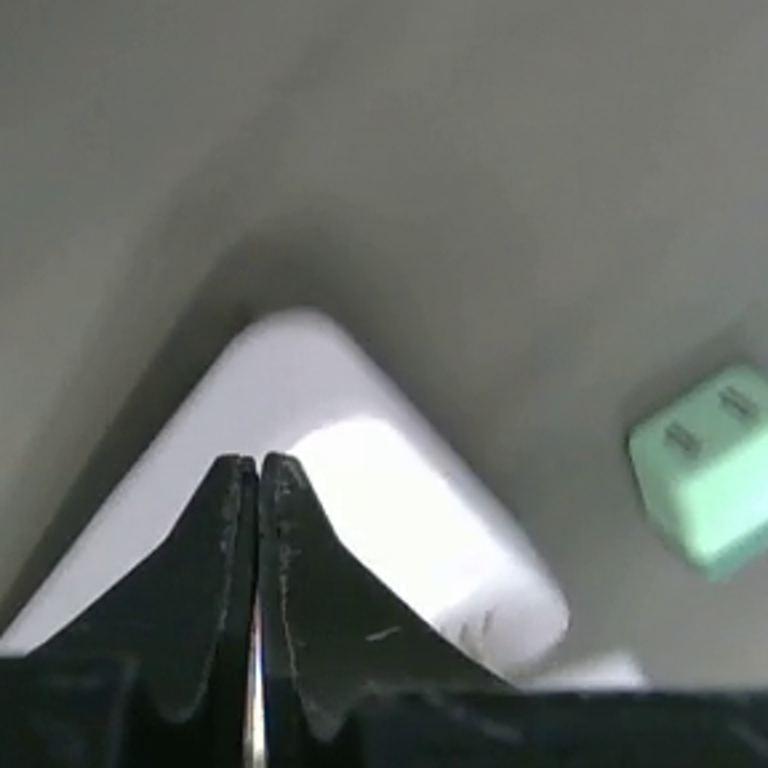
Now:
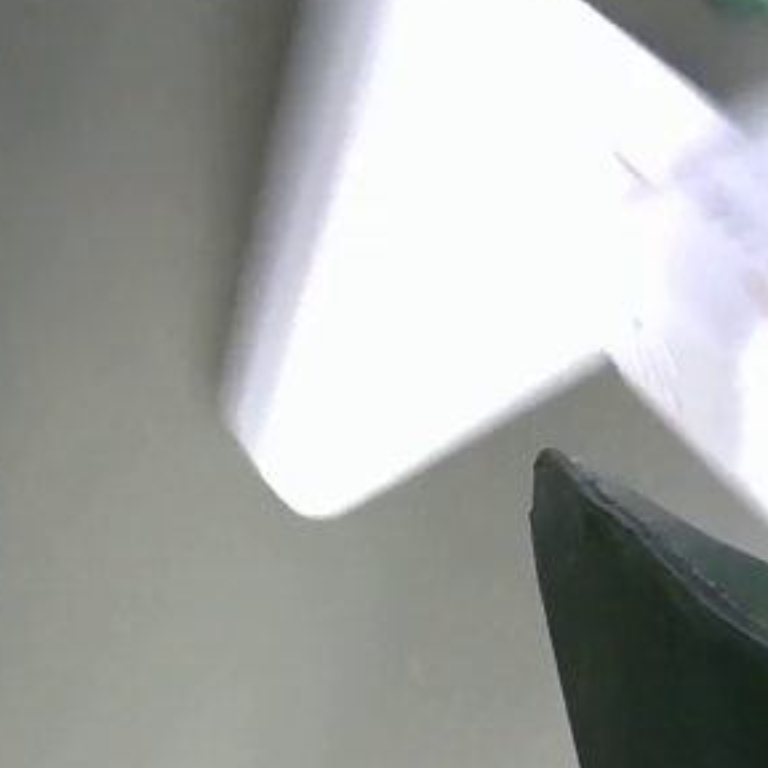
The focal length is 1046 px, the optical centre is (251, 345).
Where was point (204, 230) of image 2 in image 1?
hidden
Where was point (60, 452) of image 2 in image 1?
hidden
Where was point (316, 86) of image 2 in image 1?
hidden
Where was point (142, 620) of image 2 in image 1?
out of view
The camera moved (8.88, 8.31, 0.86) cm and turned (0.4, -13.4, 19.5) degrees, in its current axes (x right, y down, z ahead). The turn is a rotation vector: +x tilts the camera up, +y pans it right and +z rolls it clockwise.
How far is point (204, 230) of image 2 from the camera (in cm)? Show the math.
Same point in image 1: hidden, so can't triangulate
Depth: about 25.3 cm
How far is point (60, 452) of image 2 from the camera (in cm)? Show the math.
Same point in image 1: hidden, so can't triangulate
Depth: about 26.6 cm
